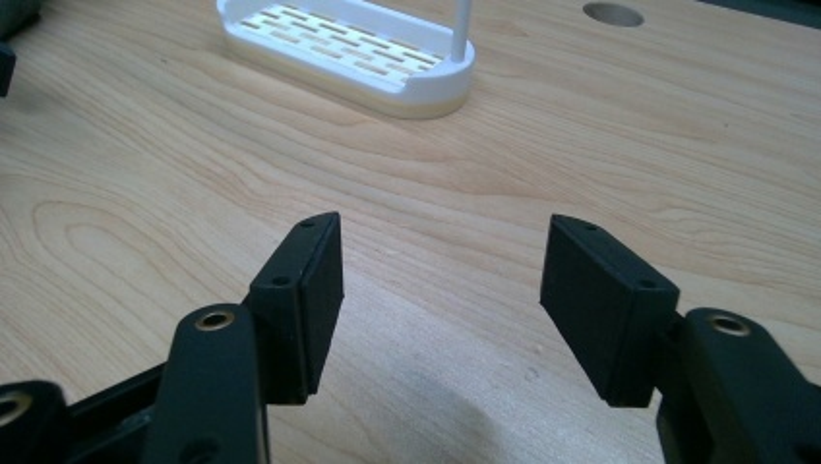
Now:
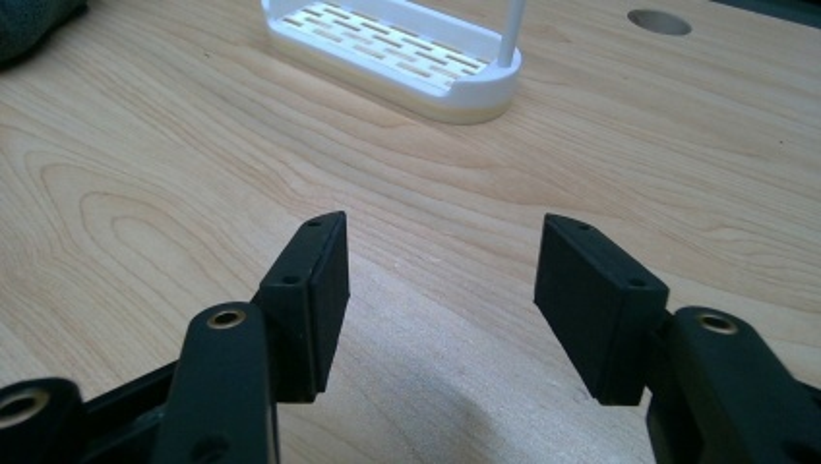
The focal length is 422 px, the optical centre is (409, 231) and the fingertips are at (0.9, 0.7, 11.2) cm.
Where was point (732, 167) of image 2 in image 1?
[680, 150]
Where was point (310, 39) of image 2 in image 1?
[267, 41]
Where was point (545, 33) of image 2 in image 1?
[502, 28]
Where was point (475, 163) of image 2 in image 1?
[432, 156]
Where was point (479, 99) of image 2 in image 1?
[436, 94]
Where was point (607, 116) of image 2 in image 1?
[561, 106]
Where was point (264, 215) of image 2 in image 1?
[222, 216]
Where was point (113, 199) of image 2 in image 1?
[67, 207]
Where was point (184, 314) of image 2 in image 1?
[142, 317]
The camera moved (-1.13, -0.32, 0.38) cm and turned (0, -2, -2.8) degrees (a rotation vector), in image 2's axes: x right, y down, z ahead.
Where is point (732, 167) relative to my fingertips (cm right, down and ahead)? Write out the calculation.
Same point in image 1: (680, 150)
Lens distortion: small
With the camera's turn undone = (680, 150) rotated by (0, 2, 2.8) degrees = (705, 162)
Shift in x = 705 - 732 = -27 px
Pixels from centre = 705 - 409 = 296 px
Depth = (focal length * move right - pixels from centre * move ahead) / shift = (422 * (-1.13) - 296 * 0.38) / (-27) = (-476.86 - 112.48) / (-27) = -589.34 / (-27) = 21.8 cm
Right of the camera: about 16.9 cm
Down from the camera: about -3.4 cm
Offset = (right, down, depth) - fingertips = (16.9, -3.4, 21.8) - (0.9, 0.7, 11.2) = (16.0, -4.1, 10.6) cm
Would closing now pinch that exact spot? no
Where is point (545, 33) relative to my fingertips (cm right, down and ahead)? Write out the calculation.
Same point in image 1: (502, 28)
Lens distortion: small
With the camera's turn undone = (502, 28) rotated by (0, 2, 2.8) degrees = (528, 31)
Shift in x = 528 - 545 = -17 px
Pixels from centre = 528 - 409 = 119 px
Depth = (focal length * move right - pixels from centre * move ahead) / shift = (422 * (-1.13) - 119 * 0.38) / (-17) = (-476.86 - 45.22) / (-17) = -522.08 / (-17) = 30.7 cm
Right of the camera = (x - centre x) * depth / focal length = (545 - 409) * 30.7 / 422 = 9.9 cm
Down from the camera = (y - centre y) * depth / focal length = (33 - 231) * 30.7 / 422 = -14.4 cm
Offset = (right, down, depth) - fingertips = (9.9, -14.4, 30.7) - (0.9, 0.7, 11.2) = (9.0, -15.1, 19.5) cm
Would closing now pinch that exact spot? no
